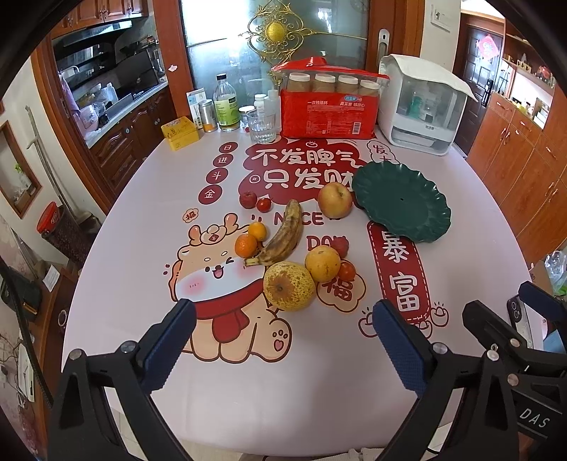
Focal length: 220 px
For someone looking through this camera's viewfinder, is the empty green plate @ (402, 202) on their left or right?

right

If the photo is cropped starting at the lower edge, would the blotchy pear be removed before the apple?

yes

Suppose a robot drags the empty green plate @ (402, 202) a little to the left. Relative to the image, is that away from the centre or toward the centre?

toward the centre

